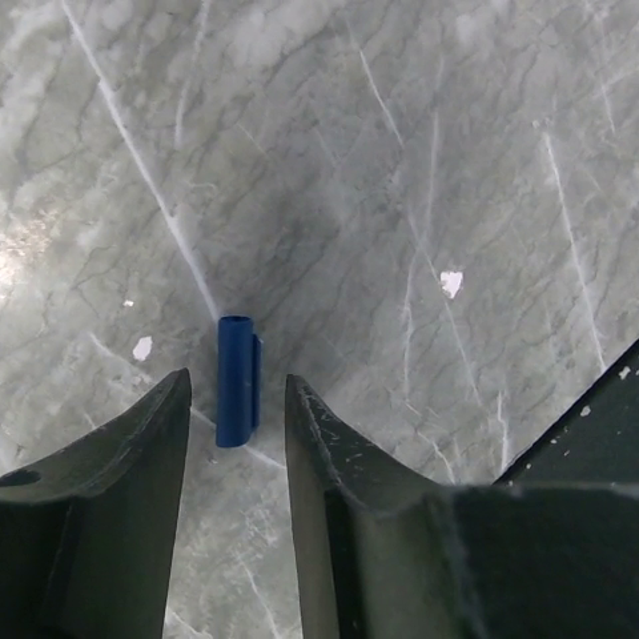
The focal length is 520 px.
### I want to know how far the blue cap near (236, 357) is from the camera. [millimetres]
~164mm

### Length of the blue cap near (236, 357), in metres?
~0.04m

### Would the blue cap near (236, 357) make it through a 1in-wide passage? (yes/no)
Yes

